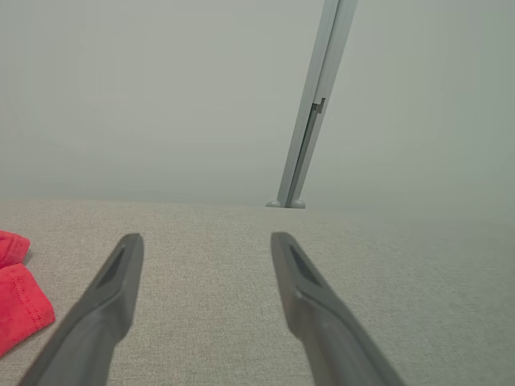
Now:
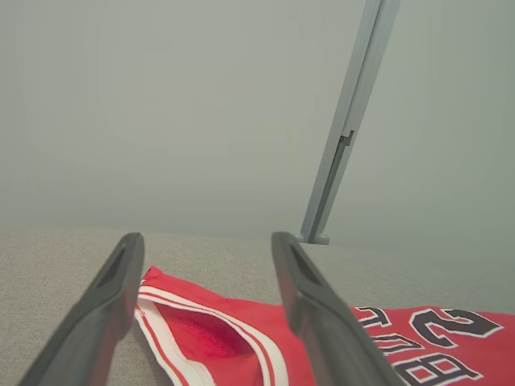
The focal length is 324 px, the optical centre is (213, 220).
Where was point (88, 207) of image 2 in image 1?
[70, 180]
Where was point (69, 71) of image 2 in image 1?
[41, 46]
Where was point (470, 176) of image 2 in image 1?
[440, 139]
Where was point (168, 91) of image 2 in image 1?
[141, 63]
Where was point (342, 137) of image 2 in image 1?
[314, 105]
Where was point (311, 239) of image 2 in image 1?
[288, 204]
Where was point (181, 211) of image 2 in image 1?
[161, 181]
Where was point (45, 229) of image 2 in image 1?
[25, 200]
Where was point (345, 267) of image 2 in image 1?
[305, 225]
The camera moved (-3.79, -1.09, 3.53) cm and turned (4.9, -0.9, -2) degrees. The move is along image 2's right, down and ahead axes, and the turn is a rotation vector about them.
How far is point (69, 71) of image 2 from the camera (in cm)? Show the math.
In image 1: (41, 46)
Lens distortion: too large to triangulate
Depth by eye ≈ 60.5 cm
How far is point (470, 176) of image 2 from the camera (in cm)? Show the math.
In image 1: (440, 139)
Lens distortion: too large to triangulate
Depth by eye ≈ 79.1 cm
